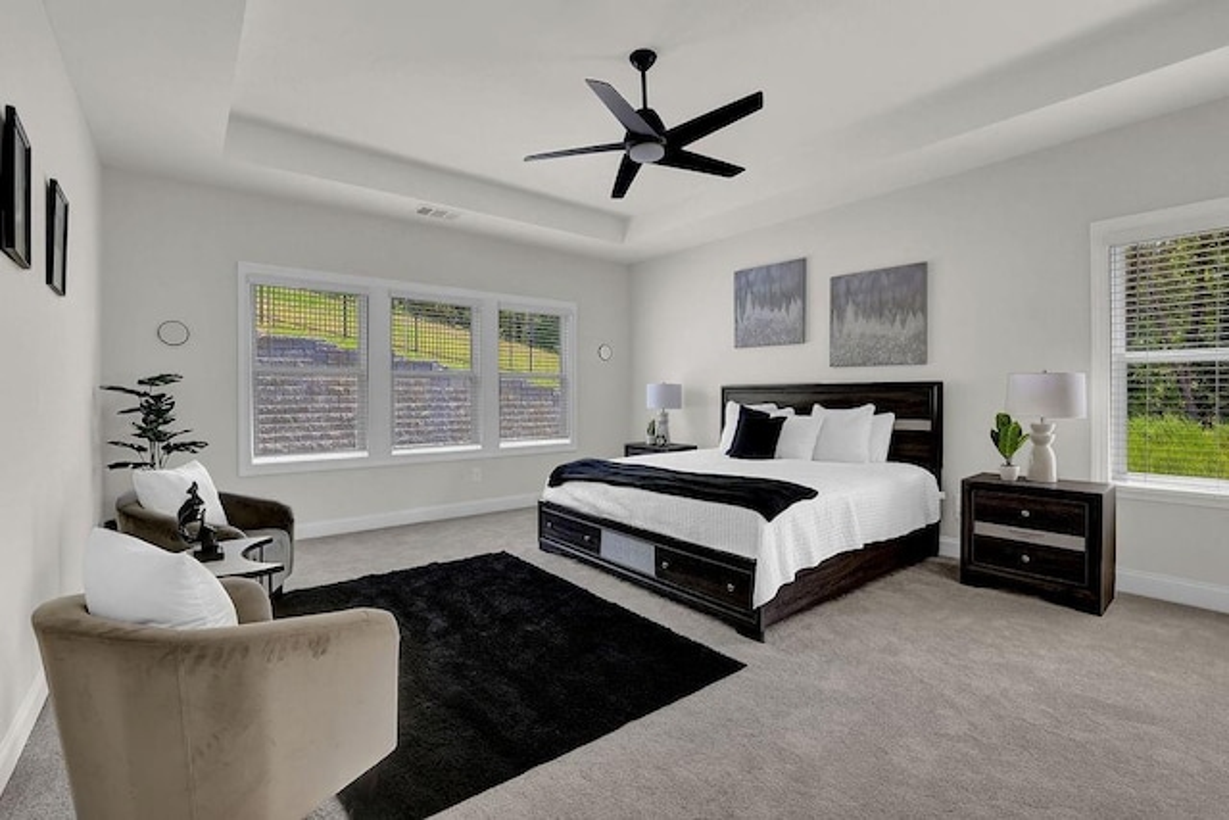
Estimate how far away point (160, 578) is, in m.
1.41
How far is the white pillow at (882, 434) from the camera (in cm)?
449.6
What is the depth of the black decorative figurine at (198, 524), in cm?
260.2
